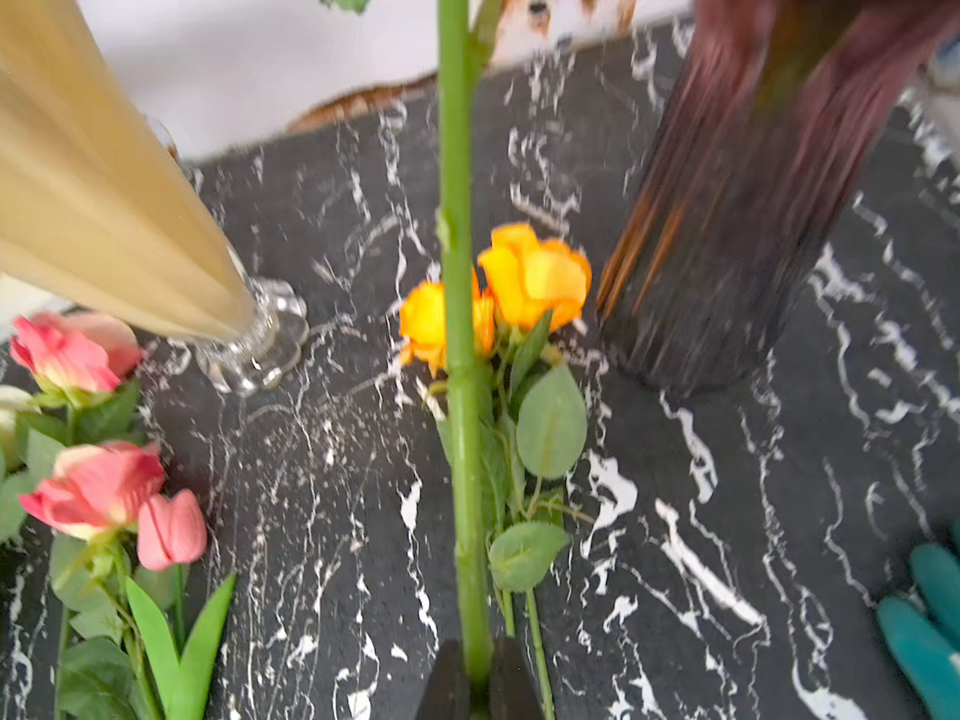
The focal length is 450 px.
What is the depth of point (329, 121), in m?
0.429
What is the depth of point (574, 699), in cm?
24.0
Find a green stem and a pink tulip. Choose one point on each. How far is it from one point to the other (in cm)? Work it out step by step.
Green stem: pixel (531, 604), depth ≈ 25.3 cm
Pink tulip: pixel (171, 524), depth ≈ 28.9 cm
Difference across the image ≈ 23.0 cm
Depth difference = 28.9 - 25.3 = 3.6 cm
Total distance = √(difference across the image² + depth difference²) = √(23.0² + 3.6²) = 23.3 cm
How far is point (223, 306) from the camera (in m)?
0.292
